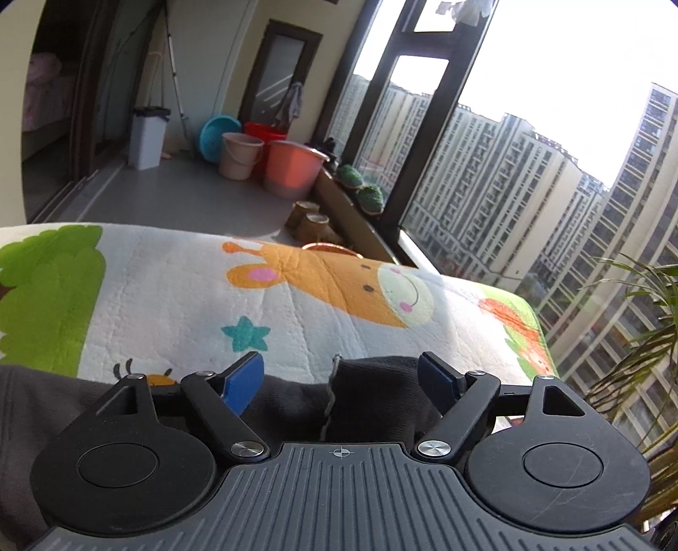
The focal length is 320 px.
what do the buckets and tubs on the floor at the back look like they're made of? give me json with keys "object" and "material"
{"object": "buckets and tubs", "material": "plastic"}

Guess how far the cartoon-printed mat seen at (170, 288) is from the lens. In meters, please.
0.28

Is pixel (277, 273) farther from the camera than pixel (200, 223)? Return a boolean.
false

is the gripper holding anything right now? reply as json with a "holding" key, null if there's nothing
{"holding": null}

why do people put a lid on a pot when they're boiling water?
the lid traps heat and steam, so the water boils faster.

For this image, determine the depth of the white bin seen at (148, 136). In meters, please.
1.53

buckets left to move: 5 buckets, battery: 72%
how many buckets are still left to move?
there are 5 buckets left to move.

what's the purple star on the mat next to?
the star on the mat is actually teal, and it's just below the orange giraffe.

